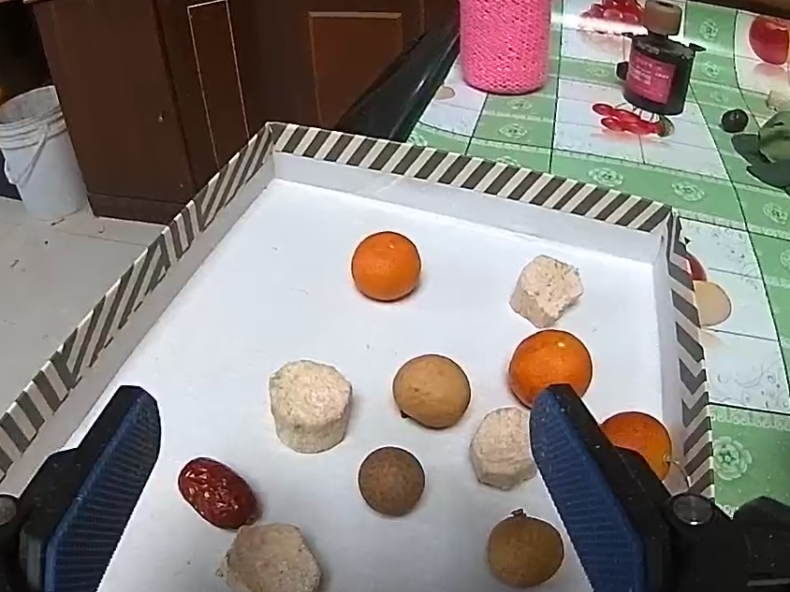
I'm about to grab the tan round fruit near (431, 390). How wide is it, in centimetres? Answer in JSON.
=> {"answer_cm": 2.8}
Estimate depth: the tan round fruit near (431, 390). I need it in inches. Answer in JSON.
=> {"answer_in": 7.6}
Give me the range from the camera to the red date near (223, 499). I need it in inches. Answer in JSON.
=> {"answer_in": 6.6}
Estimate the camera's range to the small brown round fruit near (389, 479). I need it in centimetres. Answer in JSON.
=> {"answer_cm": 17.0}
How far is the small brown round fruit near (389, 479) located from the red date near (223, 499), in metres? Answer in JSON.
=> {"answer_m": 0.053}
